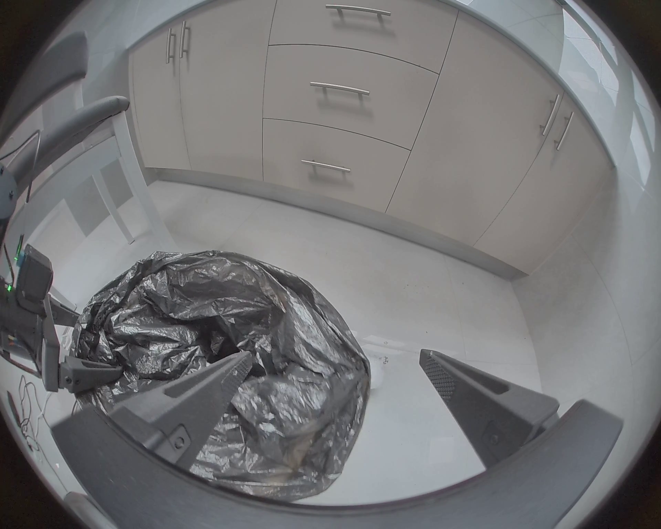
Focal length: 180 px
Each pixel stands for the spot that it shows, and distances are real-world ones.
- How far is point (468, 293) away from point (186, 219)?
- 112.4 cm
- How far off is point (425, 418) from point (293, 107)?
- 86.0 cm
- how far is it point (244, 281) to point (375, 365)
- 30.5 cm
